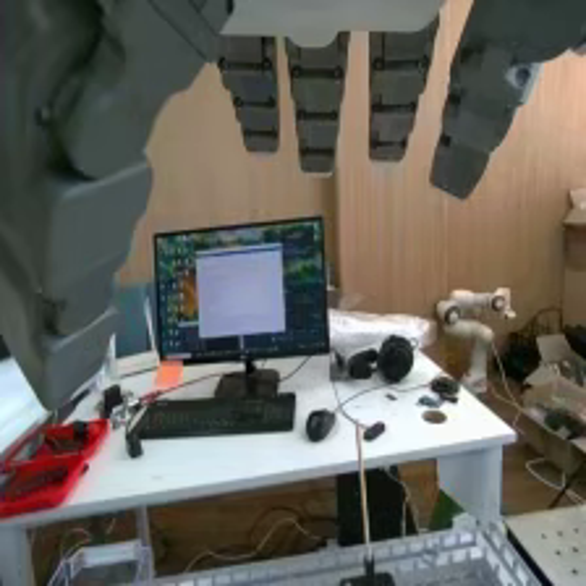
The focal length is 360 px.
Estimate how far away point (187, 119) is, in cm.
271.4
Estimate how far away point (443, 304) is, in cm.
264.3
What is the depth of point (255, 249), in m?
1.109
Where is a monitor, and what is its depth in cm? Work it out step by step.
Location: (241, 291)
Edges: (158, 312), (325, 302)
Size in the image = sqrt((325 - 158)^2 + (312 - 302)^2) = 167 px
True size: about 52.5 cm
Distance = focal length * true size / size in the image = 360 * 52.5 / 167 = 113.2 cm
